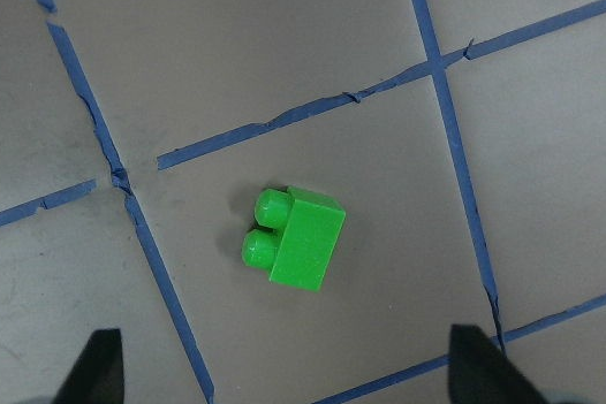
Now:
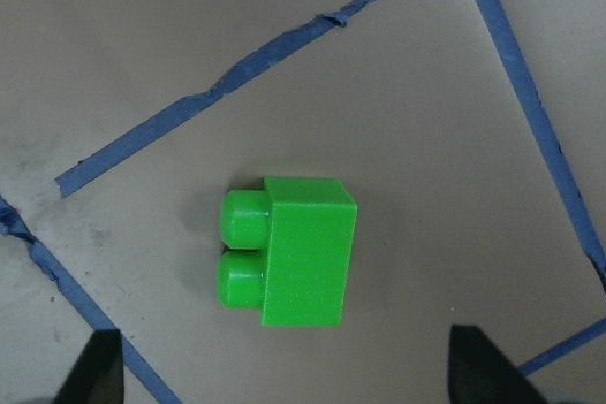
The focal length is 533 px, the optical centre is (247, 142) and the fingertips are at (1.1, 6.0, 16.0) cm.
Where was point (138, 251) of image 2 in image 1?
[195, 217]
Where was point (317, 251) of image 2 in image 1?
[315, 237]
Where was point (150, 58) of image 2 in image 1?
[237, 95]
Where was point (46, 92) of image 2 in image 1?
[169, 101]
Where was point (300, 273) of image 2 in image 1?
[301, 250]
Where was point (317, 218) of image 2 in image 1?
[320, 215]
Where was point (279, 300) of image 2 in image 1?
[283, 266]
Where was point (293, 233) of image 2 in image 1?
[302, 222]
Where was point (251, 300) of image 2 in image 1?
[266, 263]
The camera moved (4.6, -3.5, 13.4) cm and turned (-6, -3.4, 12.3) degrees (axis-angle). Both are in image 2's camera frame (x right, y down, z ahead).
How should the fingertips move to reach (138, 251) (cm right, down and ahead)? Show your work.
In image 1: (195, 217)
Lens distortion: small
Without the rotation = (195, 217) rotated by (6, 3.4, -12.3) degrees = (238, 167)
Disparity in x = 238 - 138 = 100 px
Pixels from centre = 238 - 247 = -9 px
Depth = (focal length · move right - pixels from centre · move ahead) / disparity = (533 · 4.6 - (-9) · 13.4) / 100 = (2451.8 - (-120.6)) / 100 = 2572.4 / 100 = 25.7 cm
Right of the camera = (x - centre x) · depth / focal length = (138 - 247) · 25.7 / 533 = -5.3 cm
Down from the camera = (y - centre y) · depth / focal length = (251 - 142) · 25.7 / 533 = 5.3 cm
Offset = (right, down, depth) - fingertips = (-5.3, 5.3, 25.7) - (1.1, 6.0, 16.0) = (-6.4, -0.7, 9.7) cm
Would closing now pinch that exact spot? no
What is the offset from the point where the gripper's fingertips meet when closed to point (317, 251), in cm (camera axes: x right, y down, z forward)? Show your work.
In image 1: (315, 237)
Lens distortion: small
Without the rotation = (315, 237) rotated by (6, 3.4, -12.3) degrees = (359, 161)
Disparity in y = 161 - 251 = -90 px
Pixels from centre = 161 - 142 = 19 px
Depth = (focal length · move down - pixels from centre · move ahead) / disparity = (533 · (-3.5) - 19 · 13.4) / (-90) = (-1865.5 - 254.6) / (-90) = -2120.1 / (-90) = 23.6 cm
Right of the camera = (x - centre x) · depth / focal length = (317 - 247) · 23.6 / 533 = 3.1 cm
Down from the camera = (y - centre y) · depth / focal length = (251 - 142) · 23.6 / 533 = 4.8 cm
Offset = (right, down, depth) - fingertips = (3.1, 4.8, 23.6) - (1.1, 6.0, 16.0) = (2.0, -1.2, 7.6) cm
Would closing now pinch that exact spot? no
